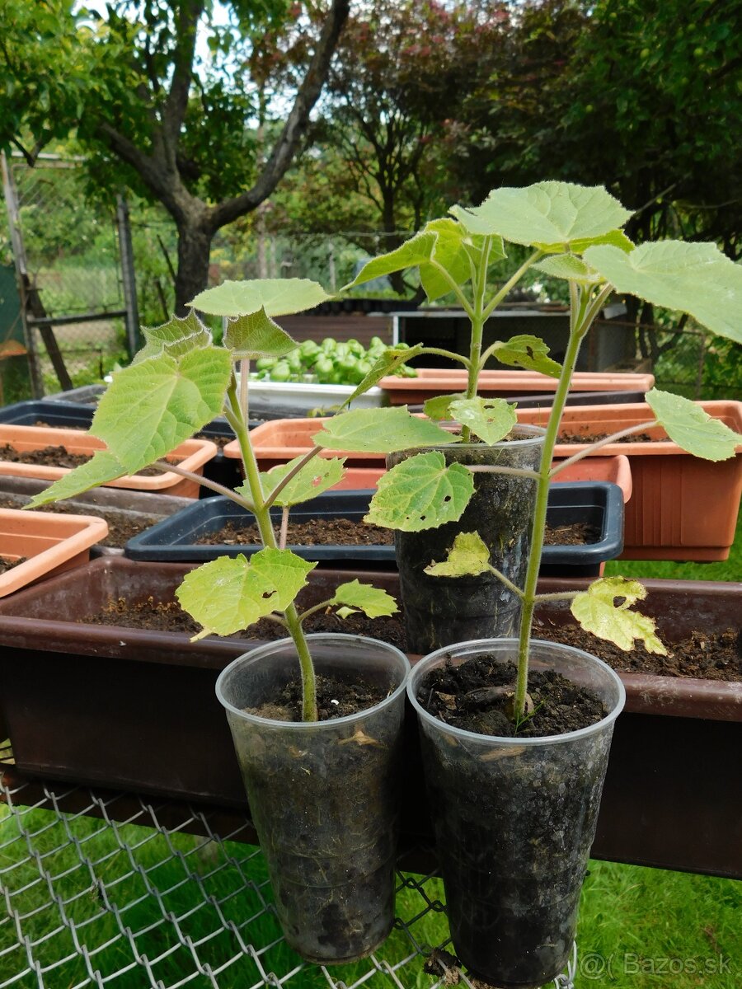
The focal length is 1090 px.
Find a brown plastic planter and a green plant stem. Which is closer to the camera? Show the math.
Brown plastic planter: pixel (501, 384), depth ≈ 118.9 cm
Green plant stem: pixel (543, 491), depth ≈ 47.7 cm
Depths: 47.7 < 118.9
Closer: green plant stem
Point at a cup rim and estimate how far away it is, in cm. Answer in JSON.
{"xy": [511, 738], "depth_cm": 45.4}
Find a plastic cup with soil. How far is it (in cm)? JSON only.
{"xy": [323, 786], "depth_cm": 48.8}
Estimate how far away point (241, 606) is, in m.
0.454
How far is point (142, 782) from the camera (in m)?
0.598
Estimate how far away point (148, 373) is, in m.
0.442
